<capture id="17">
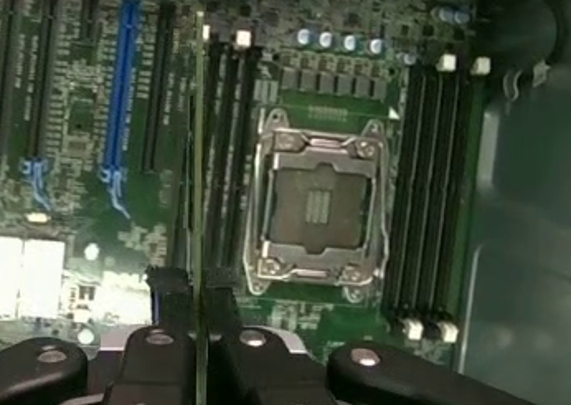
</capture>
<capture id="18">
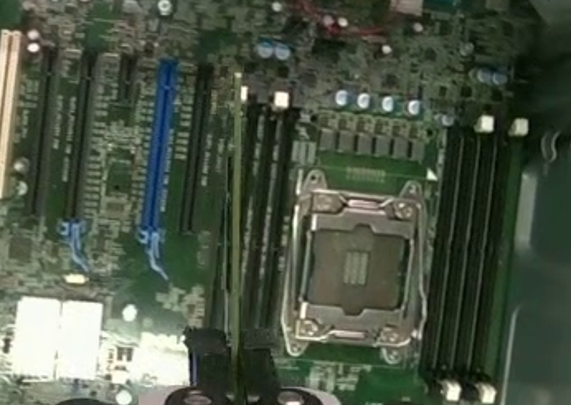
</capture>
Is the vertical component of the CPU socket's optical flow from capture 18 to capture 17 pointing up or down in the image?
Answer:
up
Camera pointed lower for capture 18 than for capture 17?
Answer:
no
